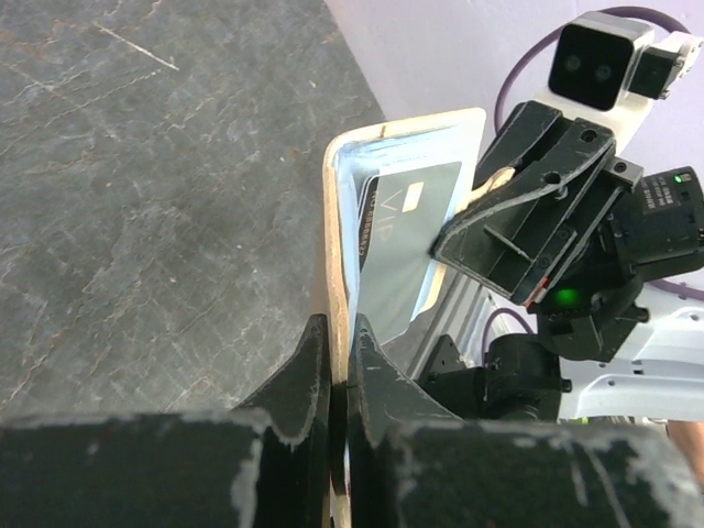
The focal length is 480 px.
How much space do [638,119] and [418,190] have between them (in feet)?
0.57

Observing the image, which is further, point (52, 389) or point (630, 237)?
point (630, 237)

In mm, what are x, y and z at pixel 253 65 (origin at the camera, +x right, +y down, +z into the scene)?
(-100, -201, 479)

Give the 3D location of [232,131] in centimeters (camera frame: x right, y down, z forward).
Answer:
(-10.7, -11.9, 42.4)

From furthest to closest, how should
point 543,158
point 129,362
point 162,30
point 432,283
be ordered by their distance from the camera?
point 162,30 > point 129,362 > point 543,158 > point 432,283

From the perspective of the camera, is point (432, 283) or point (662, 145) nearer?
point (432, 283)

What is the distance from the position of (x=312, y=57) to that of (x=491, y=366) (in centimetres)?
41.5

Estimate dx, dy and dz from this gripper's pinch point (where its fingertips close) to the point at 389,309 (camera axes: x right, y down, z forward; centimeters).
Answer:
(1.9, 0.0, 5.3)

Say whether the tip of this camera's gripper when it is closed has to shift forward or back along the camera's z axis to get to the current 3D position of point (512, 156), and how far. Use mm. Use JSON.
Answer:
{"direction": "forward", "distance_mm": 100}

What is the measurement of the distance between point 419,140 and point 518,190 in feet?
0.28

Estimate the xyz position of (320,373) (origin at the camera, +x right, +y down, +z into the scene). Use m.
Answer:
(-0.006, 0.022, 0.097)

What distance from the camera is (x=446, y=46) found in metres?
0.65

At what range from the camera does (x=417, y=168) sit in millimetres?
171

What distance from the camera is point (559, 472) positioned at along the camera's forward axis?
0.102 feet

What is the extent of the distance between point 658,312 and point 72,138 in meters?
0.43

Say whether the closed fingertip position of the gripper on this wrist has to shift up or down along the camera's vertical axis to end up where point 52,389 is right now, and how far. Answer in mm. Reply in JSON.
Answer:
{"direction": "down", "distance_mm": 48}

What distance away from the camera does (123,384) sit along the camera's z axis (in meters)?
0.28

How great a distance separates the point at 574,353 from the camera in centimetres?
36.6

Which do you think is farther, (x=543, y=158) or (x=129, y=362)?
(x=129, y=362)

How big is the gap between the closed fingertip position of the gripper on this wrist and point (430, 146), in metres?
0.07

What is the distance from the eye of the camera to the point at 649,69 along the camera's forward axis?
25.2cm

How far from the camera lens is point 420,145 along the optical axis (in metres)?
0.17

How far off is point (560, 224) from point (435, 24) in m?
0.50

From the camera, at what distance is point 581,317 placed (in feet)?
1.13

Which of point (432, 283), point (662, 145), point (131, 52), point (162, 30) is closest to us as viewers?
point (432, 283)

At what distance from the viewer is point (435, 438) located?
3.3cm

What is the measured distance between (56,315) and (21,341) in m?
0.02
